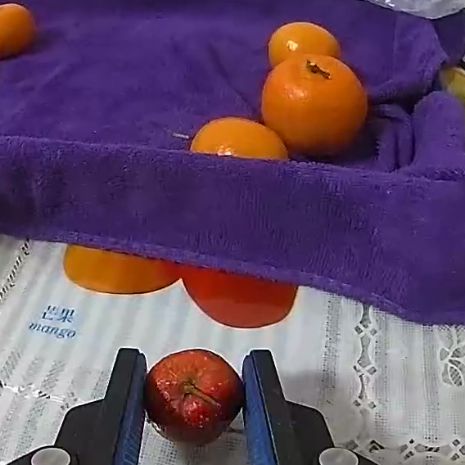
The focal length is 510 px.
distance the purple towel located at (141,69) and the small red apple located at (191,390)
The distance of the purple towel located at (141,69) from the small red apple located at (191,390) is about 7.8 inches.

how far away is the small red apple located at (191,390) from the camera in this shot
In camera coordinates, the small red apple located at (191,390) has a depth of 4.2 inches.

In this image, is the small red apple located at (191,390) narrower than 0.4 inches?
no

